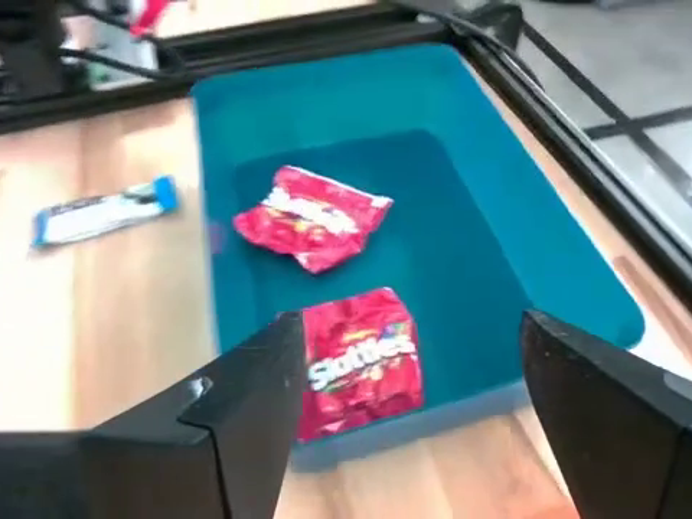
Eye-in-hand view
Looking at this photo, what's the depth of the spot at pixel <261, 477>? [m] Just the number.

0.075

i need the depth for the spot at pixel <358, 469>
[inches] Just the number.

9.0

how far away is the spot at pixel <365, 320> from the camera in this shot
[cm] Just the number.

26.1

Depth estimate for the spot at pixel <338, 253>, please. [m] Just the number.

0.294

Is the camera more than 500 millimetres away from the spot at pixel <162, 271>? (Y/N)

N

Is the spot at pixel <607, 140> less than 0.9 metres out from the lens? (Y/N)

N

